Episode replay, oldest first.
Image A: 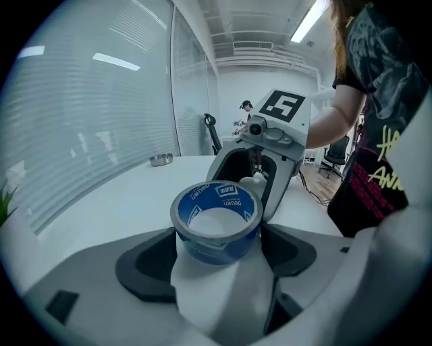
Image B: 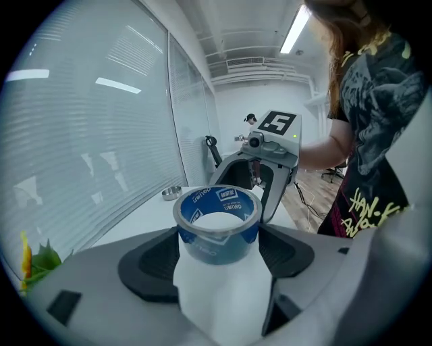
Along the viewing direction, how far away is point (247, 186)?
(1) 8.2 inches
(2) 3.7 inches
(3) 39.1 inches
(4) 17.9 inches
1
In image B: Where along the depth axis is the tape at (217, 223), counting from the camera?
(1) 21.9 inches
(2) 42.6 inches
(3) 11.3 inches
3
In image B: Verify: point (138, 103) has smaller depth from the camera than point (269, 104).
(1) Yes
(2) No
1
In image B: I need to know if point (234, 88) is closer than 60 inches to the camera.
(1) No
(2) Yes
1
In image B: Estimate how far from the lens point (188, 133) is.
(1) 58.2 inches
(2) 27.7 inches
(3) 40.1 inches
3
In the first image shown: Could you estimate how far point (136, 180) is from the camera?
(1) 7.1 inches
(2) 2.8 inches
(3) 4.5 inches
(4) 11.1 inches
4
